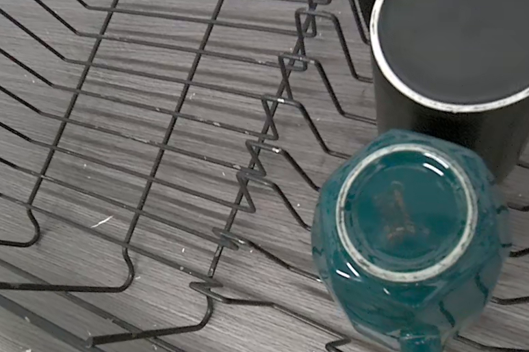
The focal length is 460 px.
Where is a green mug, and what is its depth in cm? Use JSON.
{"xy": [409, 223], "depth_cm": 15.8}
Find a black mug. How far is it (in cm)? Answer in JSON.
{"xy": [473, 7], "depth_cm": 19.0}
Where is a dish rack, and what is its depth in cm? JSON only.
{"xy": [126, 104], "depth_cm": 39.5}
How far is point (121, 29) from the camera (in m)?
0.425
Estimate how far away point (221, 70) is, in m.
0.373
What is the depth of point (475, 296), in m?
0.166
